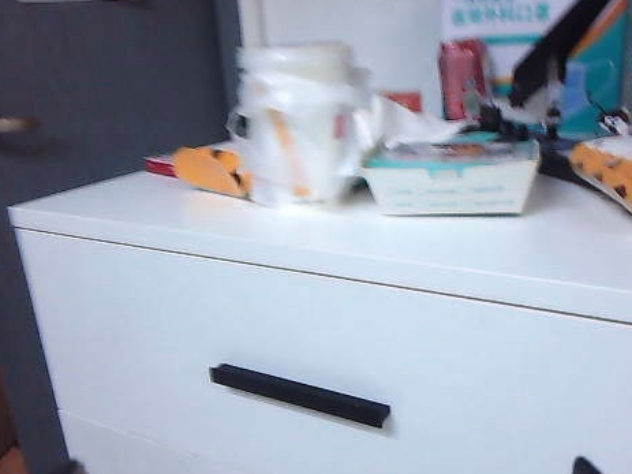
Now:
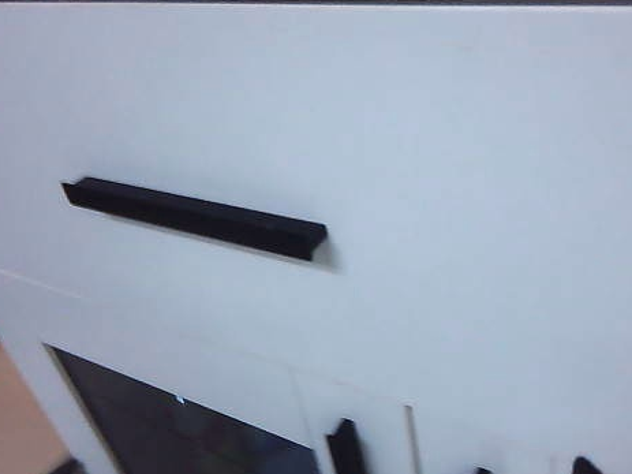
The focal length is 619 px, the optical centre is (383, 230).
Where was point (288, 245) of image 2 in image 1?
[367, 417]
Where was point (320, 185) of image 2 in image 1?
[392, 381]
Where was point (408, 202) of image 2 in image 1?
[446, 396]
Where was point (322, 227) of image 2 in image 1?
[387, 407]
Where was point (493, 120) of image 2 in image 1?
[497, 356]
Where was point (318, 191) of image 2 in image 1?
[390, 385]
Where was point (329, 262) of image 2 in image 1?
[391, 430]
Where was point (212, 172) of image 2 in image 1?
[320, 368]
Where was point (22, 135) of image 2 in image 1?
[181, 333]
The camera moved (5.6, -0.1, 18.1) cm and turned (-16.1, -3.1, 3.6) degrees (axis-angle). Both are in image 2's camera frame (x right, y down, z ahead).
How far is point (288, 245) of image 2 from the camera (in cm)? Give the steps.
In image 1: (367, 417)
Lens distortion: small
Without the rotation = (367, 417) rotated by (16.1, 3.1, -3.6) degrees = (407, 237)
Disparity in x = 407 - 288 = 119 px
Pixels from centre = 407 - 383 = 24 px
Depth = (focal length · move right - pixels from centre · move ahead) / disparity = (619 · 5.6 - 24 · 18.1) / 119 = (3466.4 - 434.4) / 119 = 3032 / 119 = 25.5 cm
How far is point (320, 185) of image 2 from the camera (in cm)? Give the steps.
In image 1: (392, 381)
Lens distortion: small
Without the rotation = (392, 381) rotated by (16.1, 3.1, -3.6) degrees = (429, 202)
Disparity in x = 429 - 320 = 109 px
Pixels from centre = 429 - 383 = 46 px
Depth = (focal length · move right - pixels from centre · move ahead) / disparity = (619 · 5.6 - 46 · 18.1) / 109 = (3466.4 - 832.6) / 109 = 2633.8 / 109 = 24.2 cm
